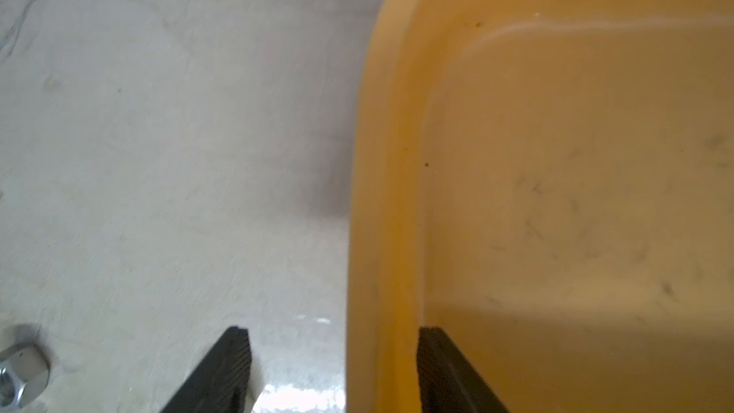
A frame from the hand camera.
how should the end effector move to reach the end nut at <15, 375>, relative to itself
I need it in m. Left by 0.146 m, down by 0.060 m, forward by 0.030 m
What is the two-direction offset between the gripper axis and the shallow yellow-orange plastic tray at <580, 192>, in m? Right by 0.084 m, up by 0.029 m
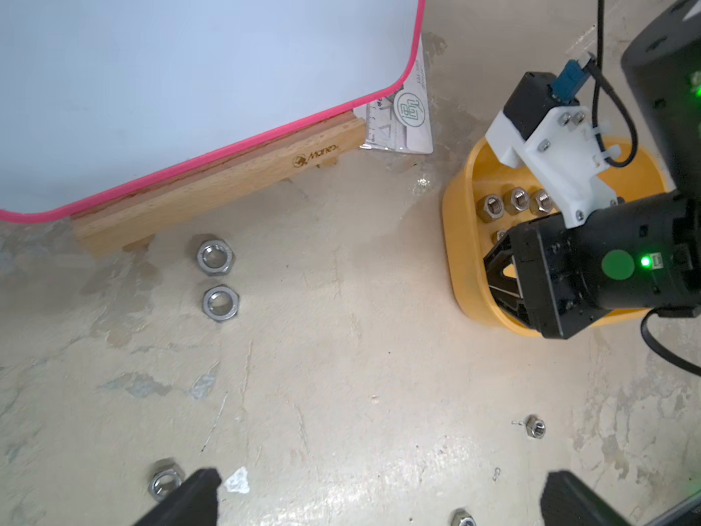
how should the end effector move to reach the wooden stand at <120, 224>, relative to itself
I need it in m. Left by 0.148 m, up by 0.036 m, forward by 0.123 m
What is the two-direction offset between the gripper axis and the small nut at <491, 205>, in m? Right by 0.103 m, up by 0.010 m
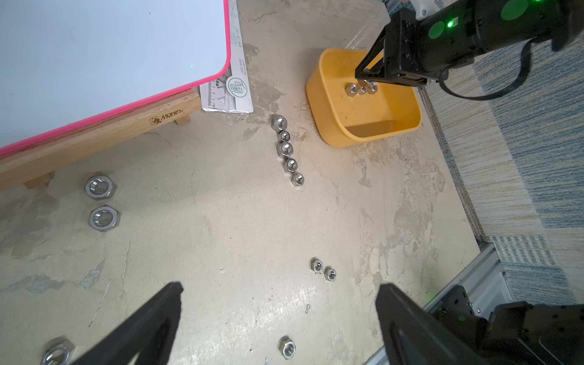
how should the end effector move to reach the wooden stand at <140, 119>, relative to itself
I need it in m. Left by 0.144 m, up by 0.044 m, forward by 0.146 m
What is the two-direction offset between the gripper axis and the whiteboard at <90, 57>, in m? Left by 0.158 m, up by 0.095 m
